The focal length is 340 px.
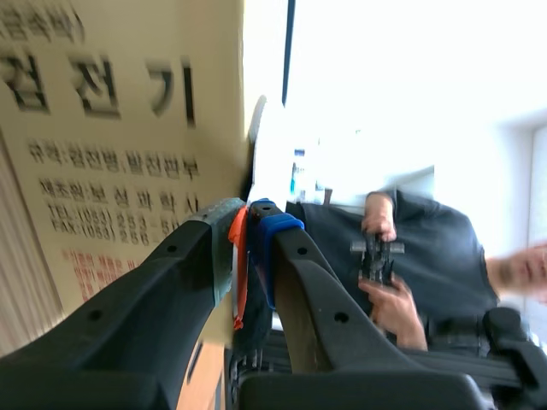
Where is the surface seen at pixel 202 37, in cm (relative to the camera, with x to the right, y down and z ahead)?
(-2.3, -5.1, 10.1)

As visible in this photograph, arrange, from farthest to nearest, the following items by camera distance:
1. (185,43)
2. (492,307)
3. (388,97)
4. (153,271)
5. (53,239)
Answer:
(388,97) > (492,307) > (53,239) > (185,43) > (153,271)

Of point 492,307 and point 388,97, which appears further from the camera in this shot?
point 388,97

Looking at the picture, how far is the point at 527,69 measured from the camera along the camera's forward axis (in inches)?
70.44

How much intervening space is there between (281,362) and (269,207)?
0.75 metres

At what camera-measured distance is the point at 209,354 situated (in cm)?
52.8

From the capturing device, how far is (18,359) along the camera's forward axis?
0.160 ft

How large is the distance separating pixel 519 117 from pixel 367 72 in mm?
1225

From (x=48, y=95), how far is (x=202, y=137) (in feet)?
0.19

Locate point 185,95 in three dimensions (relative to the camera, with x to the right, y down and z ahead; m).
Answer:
(-0.031, -0.036, 0.110)

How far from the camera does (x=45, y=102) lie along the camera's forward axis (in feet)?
0.39

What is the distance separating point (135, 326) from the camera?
0.06 metres

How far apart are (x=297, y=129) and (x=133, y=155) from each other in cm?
259.1

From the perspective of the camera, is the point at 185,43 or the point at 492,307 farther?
the point at 492,307

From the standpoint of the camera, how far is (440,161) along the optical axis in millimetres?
2531

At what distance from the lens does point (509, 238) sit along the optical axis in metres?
2.44

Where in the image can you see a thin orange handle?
(240, 257)

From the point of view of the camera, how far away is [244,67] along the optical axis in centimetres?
10.6
